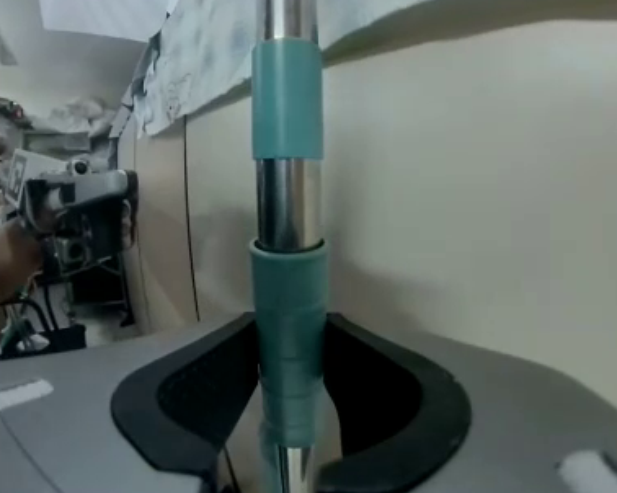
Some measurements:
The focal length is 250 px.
Could you estimate how far the spot at (353,119) is from the camera? Round it.
Approximately 16 centimeters
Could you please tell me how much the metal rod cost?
I can't tell the rod's price from this photo.
Which is farther out, the teal collar at (289,330) or the spot at (119,328)?
The spot at (119,328)
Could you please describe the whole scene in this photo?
A shiny metal rod with teal sleeves is in the centre of the view, between two black gripper fingers above a grey surface. Behind it is a plain, pale surface with some light cloth or paper along its top edge. On the left is a cluttered background with some mechanical equipment.
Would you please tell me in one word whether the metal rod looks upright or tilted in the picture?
Upright
